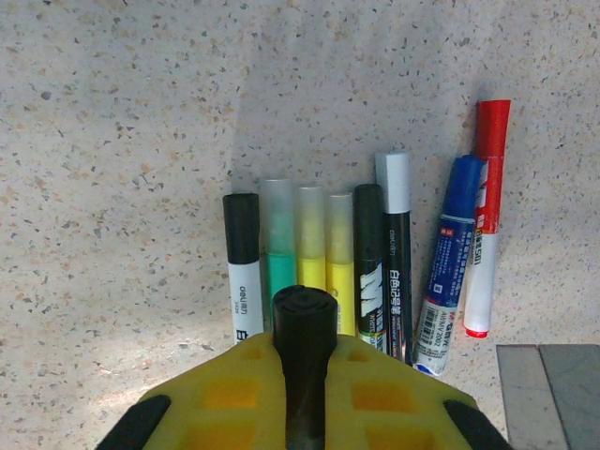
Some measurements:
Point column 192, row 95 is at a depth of 15.8cm.
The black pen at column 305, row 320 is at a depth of 7.9cm.
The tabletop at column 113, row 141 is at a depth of 15.2cm.
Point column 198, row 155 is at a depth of 16.4cm.
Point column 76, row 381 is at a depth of 16.7cm.
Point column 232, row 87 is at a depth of 16.3cm.
